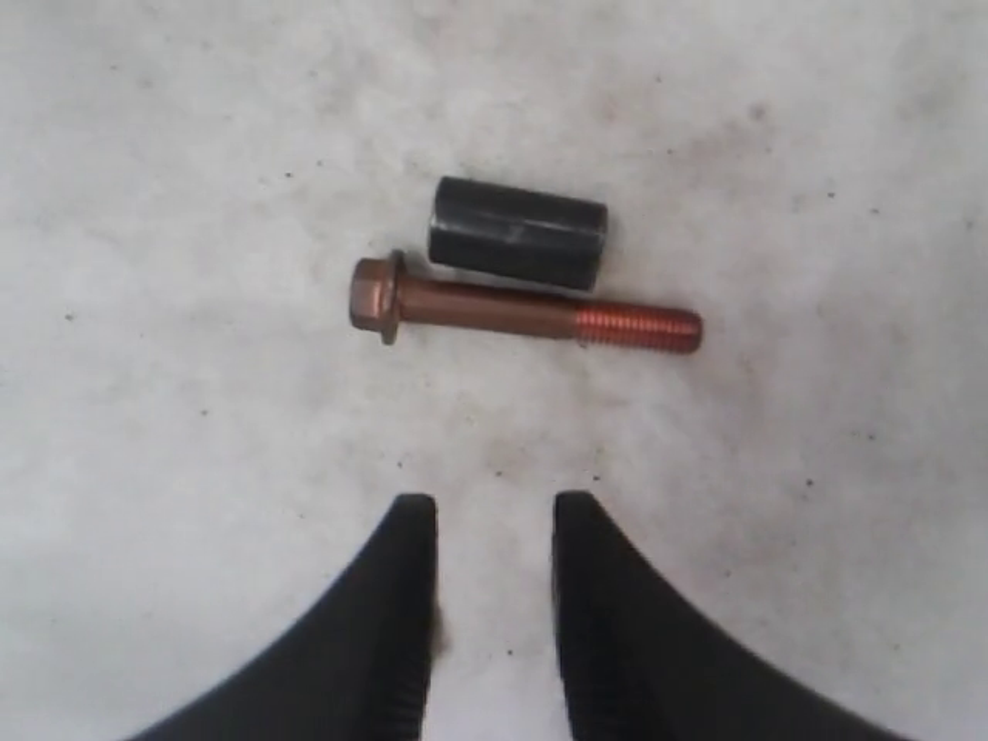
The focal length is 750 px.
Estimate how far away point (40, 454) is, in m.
0.20
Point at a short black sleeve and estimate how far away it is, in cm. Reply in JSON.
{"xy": [517, 232], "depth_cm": 14.8}
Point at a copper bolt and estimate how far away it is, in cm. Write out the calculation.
Pixel: (527, 312)
Edges: (349, 296), (671, 308)
Size in the image = sqrt((671 - 349)**2 + (308 - 296)**2) = 322 px
True size ~ 6.8 cm
Distance from the camera = focal length * true size / size in the image = 750 * 6.8 / 322 = 15.8 cm
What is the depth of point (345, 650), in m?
0.07
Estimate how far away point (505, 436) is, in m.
0.18
